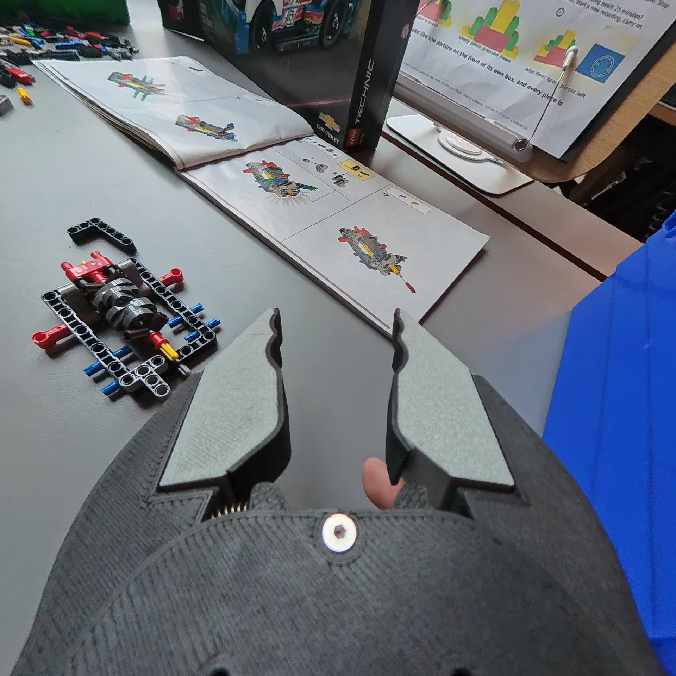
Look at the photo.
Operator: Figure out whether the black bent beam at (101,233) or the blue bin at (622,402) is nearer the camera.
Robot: blue bin
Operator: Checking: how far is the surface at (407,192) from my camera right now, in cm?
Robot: 34.0
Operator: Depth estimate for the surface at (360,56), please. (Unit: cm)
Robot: 29.2
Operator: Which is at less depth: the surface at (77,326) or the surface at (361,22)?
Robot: surface at (77,326)
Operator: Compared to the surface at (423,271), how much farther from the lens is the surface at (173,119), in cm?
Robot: 4.9
